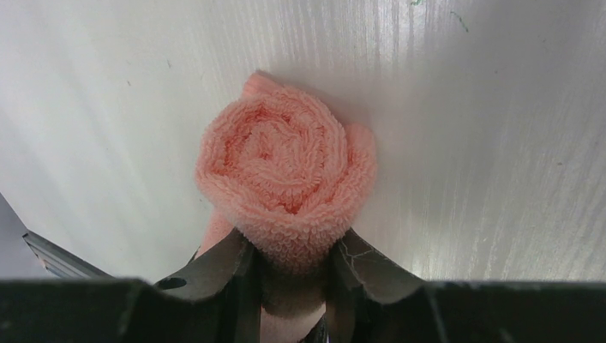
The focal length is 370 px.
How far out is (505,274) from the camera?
144 mm

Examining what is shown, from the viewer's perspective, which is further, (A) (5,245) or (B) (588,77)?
(A) (5,245)

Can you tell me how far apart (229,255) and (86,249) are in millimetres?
434

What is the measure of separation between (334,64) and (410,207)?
64mm

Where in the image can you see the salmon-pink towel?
[284,169]

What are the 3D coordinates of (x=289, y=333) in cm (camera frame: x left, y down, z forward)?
(0.5, 6.0, 13.7)

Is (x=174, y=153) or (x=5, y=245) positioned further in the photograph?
(x=5, y=245)

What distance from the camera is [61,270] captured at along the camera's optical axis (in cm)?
58.4

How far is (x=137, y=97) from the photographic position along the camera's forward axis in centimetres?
21.0

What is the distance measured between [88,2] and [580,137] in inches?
8.63

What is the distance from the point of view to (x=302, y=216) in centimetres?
11.5

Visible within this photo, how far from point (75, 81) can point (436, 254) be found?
0.239 m

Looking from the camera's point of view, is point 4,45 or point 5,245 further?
point 5,245

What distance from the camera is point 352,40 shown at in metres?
0.125

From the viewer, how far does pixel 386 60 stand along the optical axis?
0.123 metres

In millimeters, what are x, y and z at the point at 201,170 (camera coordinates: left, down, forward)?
(35, 0, 128)

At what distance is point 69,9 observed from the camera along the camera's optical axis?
0.651ft

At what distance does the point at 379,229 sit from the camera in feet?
0.546
